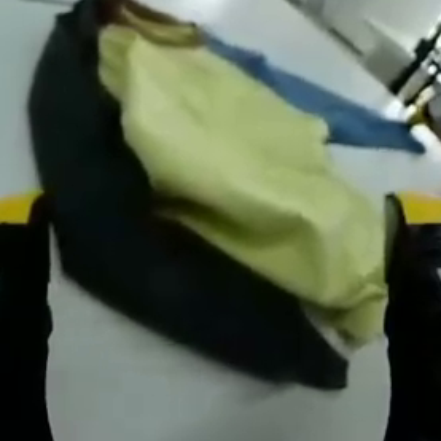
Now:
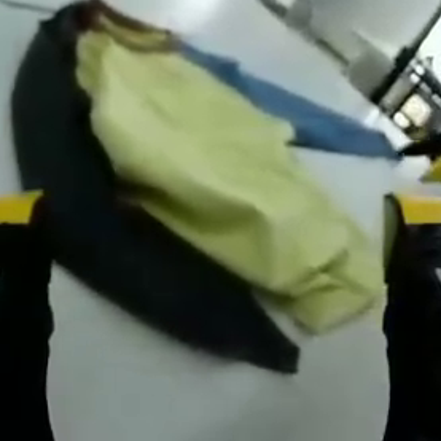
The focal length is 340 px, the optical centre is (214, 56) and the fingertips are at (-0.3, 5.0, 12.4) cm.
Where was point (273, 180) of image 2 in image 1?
[314, 184]
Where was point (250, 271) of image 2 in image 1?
[299, 284]
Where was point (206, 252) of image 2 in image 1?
[250, 265]
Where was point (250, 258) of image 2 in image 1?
[298, 270]
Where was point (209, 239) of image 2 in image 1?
[252, 251]
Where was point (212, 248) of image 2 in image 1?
[257, 261]
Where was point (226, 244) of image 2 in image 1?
[271, 256]
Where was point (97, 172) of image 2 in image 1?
[131, 182]
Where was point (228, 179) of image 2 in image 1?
[270, 184]
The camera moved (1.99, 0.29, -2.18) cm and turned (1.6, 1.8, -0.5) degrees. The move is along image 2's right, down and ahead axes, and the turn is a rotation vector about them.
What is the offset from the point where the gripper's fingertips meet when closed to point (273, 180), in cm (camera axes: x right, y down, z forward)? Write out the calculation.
Same point in image 1: (314, 184)
Lens distortion: too large to triangulate
Estimated depth ~ 25.4 cm
Right of the camera ~ 4.7 cm
Down from the camera ~ 9.8 cm
Offset = (right, down, depth) - fingertips = (4.7, 9.8, 25.4) - (-0.3, 5.0, 12.4) = (5.0, 4.8, 13.0) cm
Between the fingers? no
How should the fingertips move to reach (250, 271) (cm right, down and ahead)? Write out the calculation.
Same point in image 1: (299, 284)
Lens distortion: too large to triangulate
Estimated depth ~ 17.2 cm
Right of the camera ~ 2.2 cm
Down from the camera ~ 12.8 cm
Offset = (right, down, depth) - fingertips = (2.2, 12.8, 17.2) - (-0.3, 5.0, 12.4) = (2.5, 7.8, 4.8) cm
Between the fingers? no
